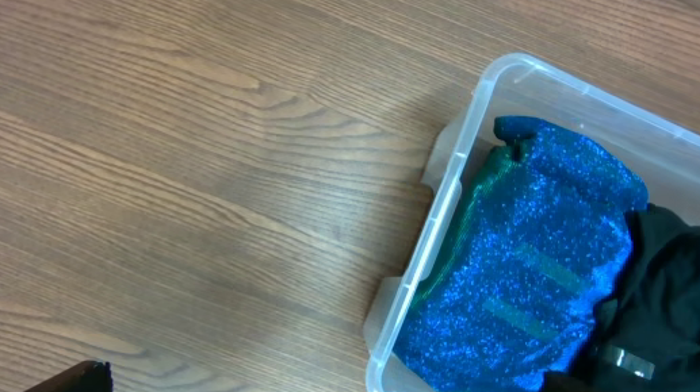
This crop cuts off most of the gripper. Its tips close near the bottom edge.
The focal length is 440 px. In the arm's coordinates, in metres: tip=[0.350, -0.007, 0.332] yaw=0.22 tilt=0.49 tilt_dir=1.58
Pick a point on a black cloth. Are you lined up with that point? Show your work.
Black cloth: pixel (699, 312)
Where the gripper would land: (282, 274)
Error right in the image ~ 0.306 m
Error up in the image ~ -0.018 m
Image right, in the arm's axes = (cos(yaw), sin(yaw)) = (cos(0.22), sin(0.22)) = (0.976, 0.218)
Image up, in the arm's axes = (-sin(yaw), cos(yaw)) = (-0.218, 0.976)
Move = error right * image right + error up * image up = 0.306 * (0.976, 0.218) + (-0.018) * (-0.218, 0.976) = (0.303, 0.049) m
Goal = tip + move = (0.350, -0.007) + (0.303, 0.049) = (0.653, 0.042) m
Distance to move = sqrt(0.303**2 + 0.049**2) = 0.307 m
Lined up (within 0.02 m)? 0.307 >= 0.02, so no
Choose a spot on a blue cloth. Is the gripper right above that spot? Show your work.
Blue cloth: pixel (536, 271)
Where the gripper would land: (282, 274)
Error right in the image ~ 0.186 m
Error up in the image ~ 0.012 m
Image right, in the arm's axes = (cos(yaw), sin(yaw)) = (cos(0.22), sin(0.22)) = (0.976, 0.218)
Image up, in the arm's axes = (-sin(yaw), cos(yaw)) = (-0.218, 0.976)
Move = error right * image right + error up * image up = 0.186 * (0.976, 0.218) + 0.012 * (-0.218, 0.976) = (0.179, 0.052) m
Goal = tip + move = (0.350, -0.007) + (0.179, 0.052) = (0.529, 0.045) m
Distance to move = sqrt(0.179**2 + 0.052**2) = 0.186 m
Lined up (within 0.02 m)? 0.186 >= 0.02, so no
